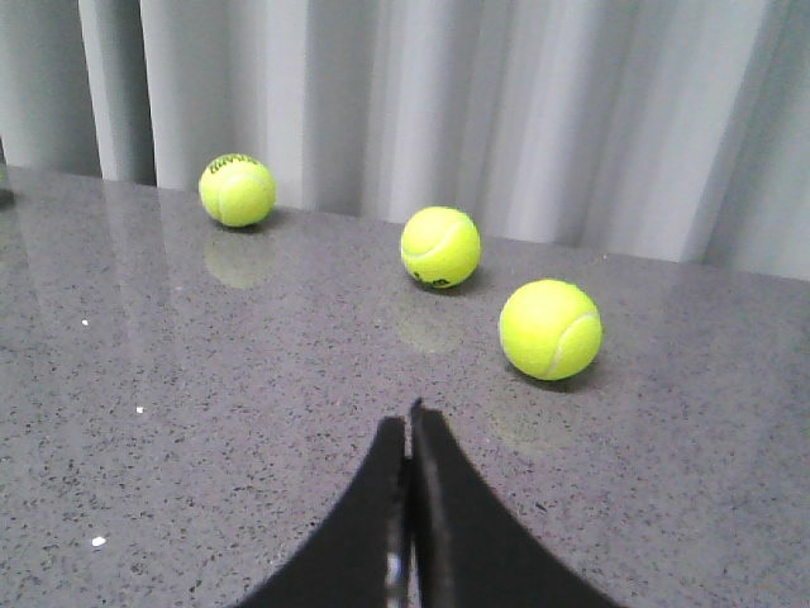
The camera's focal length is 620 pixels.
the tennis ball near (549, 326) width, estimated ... 0.065 meters
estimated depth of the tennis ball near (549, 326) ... 0.395 meters
